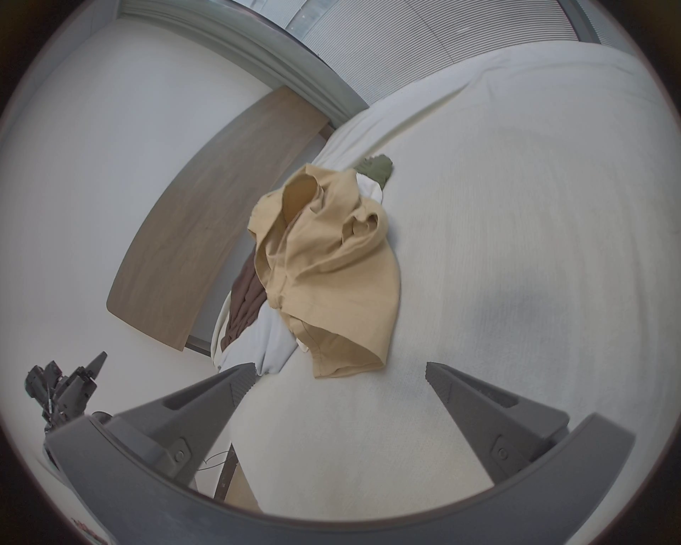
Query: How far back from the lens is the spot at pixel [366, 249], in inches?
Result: About 7 inches.
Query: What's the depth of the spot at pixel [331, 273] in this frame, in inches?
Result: About 8 inches.
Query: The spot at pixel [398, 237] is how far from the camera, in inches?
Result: About 8 inches.
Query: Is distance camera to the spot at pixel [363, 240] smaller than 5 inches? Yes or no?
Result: No.
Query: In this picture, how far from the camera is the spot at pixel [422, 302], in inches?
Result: About 6 inches.
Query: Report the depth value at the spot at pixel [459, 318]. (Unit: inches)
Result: About 5 inches.
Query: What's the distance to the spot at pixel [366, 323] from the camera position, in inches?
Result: About 6 inches.
